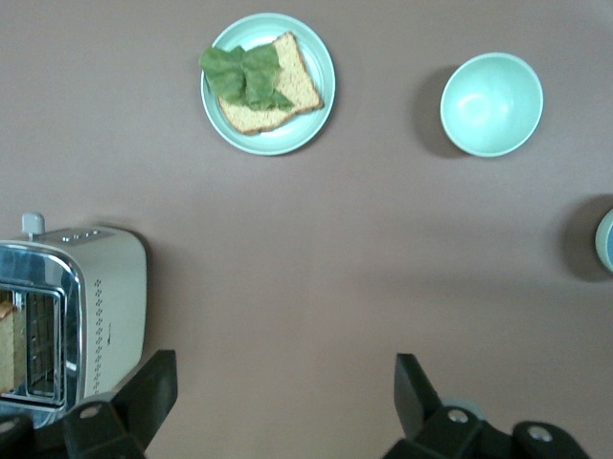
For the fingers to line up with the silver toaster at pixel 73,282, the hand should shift 27.5 centimeters left.
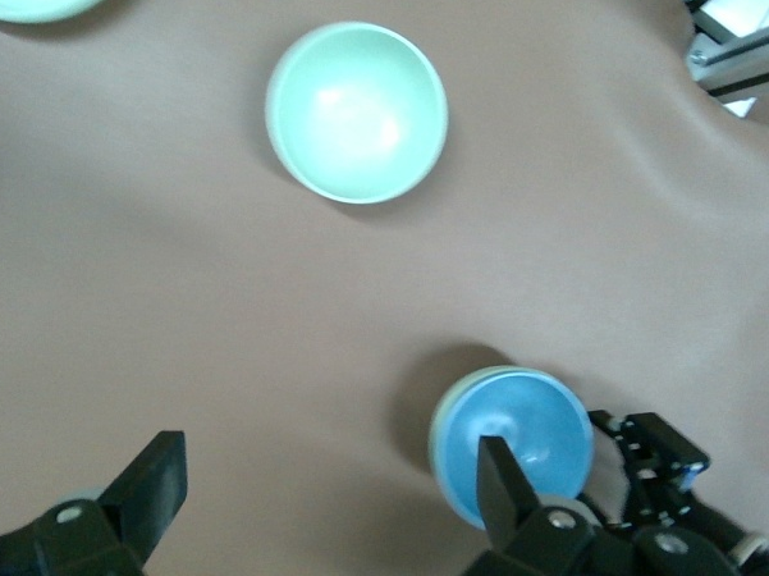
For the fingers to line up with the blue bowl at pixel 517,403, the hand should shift 15.1 centimeters right.
